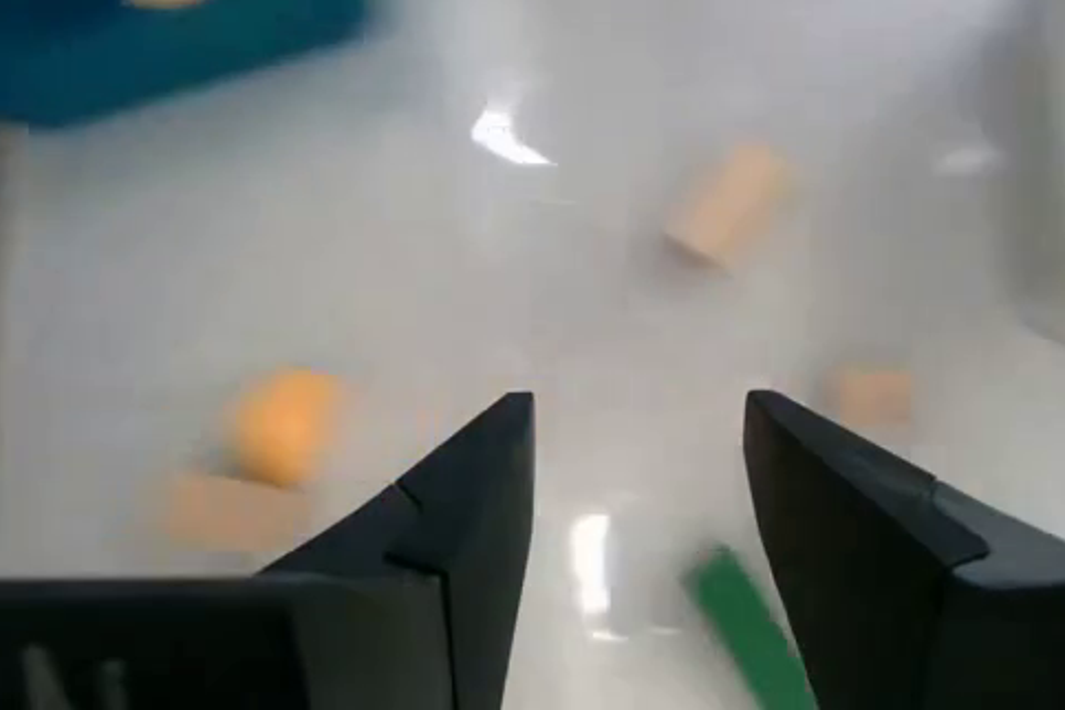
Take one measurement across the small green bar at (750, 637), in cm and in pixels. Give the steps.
Actual size ≈ 2.2 cm
Edges: (729, 651), (776, 622)
Apparent size = √((776 - 729)² + (651 - 622)²) = 55 px
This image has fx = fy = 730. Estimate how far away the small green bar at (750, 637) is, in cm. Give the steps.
Depth = focal length × actual size / apparent size = 730 × 2.2 / 55 = 29.2 cm
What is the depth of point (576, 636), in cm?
30.6
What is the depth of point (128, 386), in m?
0.38
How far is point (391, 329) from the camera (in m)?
0.36
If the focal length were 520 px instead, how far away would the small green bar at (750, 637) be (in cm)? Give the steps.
Depth = focal length × actual size / apparent size = 520 × 2.2 / 55 = 20.8 cm
